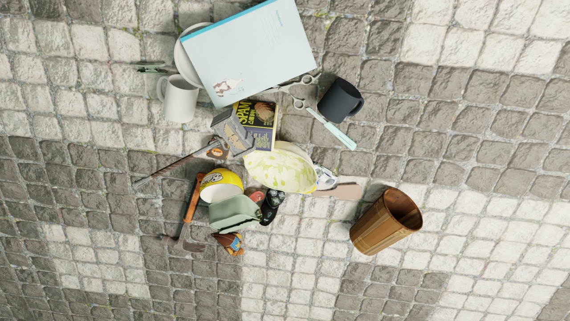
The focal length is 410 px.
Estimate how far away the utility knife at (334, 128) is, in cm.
101.7
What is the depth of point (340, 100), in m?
0.913
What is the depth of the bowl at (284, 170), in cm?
104.0
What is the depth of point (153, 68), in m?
0.950
